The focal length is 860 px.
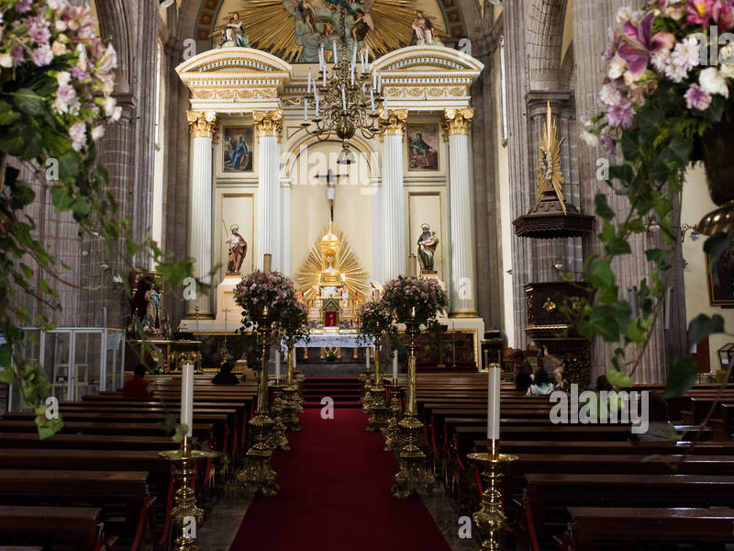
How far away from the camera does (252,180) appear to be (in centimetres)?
2061

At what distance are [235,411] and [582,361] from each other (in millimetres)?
5653

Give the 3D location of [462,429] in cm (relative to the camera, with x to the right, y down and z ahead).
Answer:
(58, 93, 532)

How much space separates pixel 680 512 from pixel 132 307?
1359cm

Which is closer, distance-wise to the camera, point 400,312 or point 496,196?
point 400,312

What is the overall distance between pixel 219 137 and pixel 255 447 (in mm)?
14828

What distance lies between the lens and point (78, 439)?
4737mm

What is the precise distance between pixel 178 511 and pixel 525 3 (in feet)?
44.6

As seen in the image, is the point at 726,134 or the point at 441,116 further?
the point at 441,116

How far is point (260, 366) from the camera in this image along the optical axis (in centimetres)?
872

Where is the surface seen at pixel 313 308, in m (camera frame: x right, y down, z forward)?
(-1.20, 0.71, 19.07)

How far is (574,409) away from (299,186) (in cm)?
1481

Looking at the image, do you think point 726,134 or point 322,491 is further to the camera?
point 322,491

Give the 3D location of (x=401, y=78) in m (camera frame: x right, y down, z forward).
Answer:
(0.80, -4.61, 19.85)

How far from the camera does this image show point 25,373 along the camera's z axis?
1.70 m

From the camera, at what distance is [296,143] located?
807 inches

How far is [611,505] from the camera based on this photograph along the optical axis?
376 cm

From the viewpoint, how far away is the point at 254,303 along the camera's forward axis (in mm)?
8352

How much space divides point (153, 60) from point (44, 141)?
15600 mm

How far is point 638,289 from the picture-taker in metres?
1.48

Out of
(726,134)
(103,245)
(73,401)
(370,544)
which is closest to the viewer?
(726,134)

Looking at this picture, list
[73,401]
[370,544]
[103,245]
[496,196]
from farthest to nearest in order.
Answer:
[496,196], [73,401], [370,544], [103,245]

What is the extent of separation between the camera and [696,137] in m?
1.51
